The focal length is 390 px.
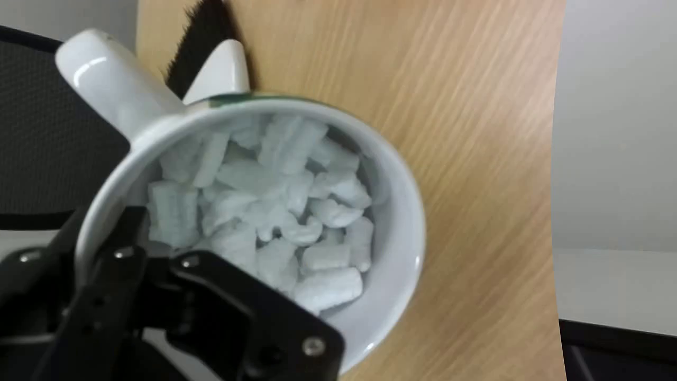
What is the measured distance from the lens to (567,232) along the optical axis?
27.2 cm

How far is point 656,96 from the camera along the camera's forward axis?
0.222 m

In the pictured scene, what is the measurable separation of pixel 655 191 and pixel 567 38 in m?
0.116

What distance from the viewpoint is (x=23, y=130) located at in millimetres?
905

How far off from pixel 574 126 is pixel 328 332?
0.244 m

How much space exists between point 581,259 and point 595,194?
46mm

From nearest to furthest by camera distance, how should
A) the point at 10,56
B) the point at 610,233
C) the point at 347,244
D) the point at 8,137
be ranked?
the point at 347,244, the point at 610,233, the point at 10,56, the point at 8,137

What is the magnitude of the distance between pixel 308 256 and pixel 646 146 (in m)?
0.207

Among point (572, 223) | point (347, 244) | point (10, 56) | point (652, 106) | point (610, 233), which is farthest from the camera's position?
point (10, 56)

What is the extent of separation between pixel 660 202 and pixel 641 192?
0.011 meters

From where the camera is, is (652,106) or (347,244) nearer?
(347,244)

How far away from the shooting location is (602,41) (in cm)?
24.7

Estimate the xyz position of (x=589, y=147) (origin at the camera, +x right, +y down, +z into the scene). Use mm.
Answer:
(164, -29, 256)

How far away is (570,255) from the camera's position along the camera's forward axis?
10.66 inches

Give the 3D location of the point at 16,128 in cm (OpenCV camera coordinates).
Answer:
(-75.1, -14.7, 89.8)

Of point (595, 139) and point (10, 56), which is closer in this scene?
point (595, 139)

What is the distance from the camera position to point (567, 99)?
0.268 meters

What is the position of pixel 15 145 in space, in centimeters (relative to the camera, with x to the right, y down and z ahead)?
(-76.9, -11.0, 91.7)

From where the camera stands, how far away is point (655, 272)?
22.6cm

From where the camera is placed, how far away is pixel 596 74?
251 mm

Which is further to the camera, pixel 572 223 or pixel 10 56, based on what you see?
pixel 10 56

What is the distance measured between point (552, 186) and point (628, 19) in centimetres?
11.2

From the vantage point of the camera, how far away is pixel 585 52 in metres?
0.256
